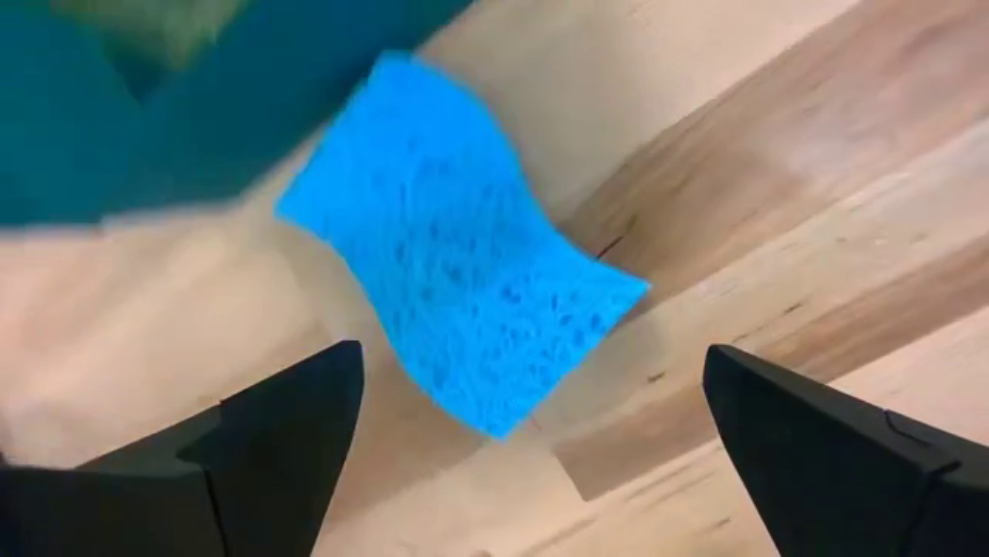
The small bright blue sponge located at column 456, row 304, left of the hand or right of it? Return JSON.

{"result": "left"}

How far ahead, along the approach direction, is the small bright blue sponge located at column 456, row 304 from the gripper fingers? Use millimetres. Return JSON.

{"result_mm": 44}

